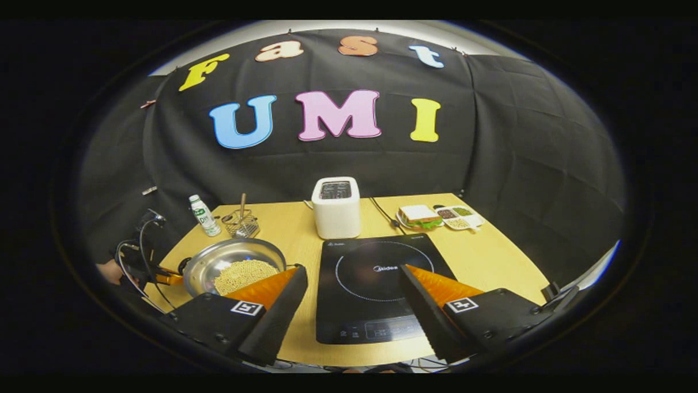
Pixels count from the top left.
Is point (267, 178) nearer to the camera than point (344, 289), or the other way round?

Weighing point (344, 289) against point (267, 178) for camera distance, the nearer is point (344, 289).

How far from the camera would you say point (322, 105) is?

In this image, the depth of point (322, 105) is roughly 27.1 inches.

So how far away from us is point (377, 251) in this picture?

Looking through the camera, point (377, 251) is about 15.3 inches away.

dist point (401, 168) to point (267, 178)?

The real-world distance between point (401, 168) and point (267, 178) is approximately 27.9 inches.

